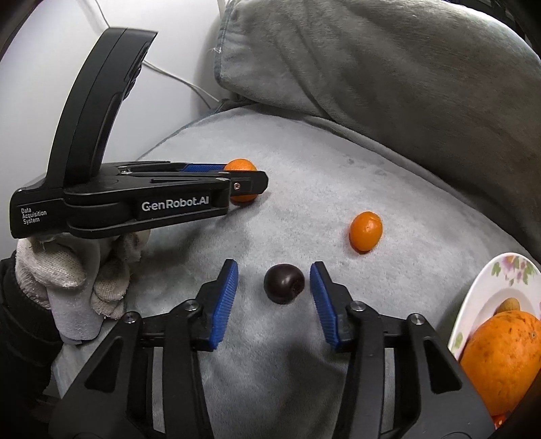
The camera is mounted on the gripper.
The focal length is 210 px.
Input: How far away does the grey cushion at <338, 176> sit from the point where this was shot? A rough figure will do. Say it as you would aloud.
Output: Nineteen centimetres.
Input: Which one is more distant from the lens: point <125, 114> or point <274, 333>?
Output: Point <125, 114>.
Input: Depth estimate for point <281, 153>, please. A rough figure will do. Say it as you would aloud.
Output: Twenty-two centimetres.
Input: Which is more close to camera, point <358, 290> or point <271, 359>?
Output: Point <271, 359>.
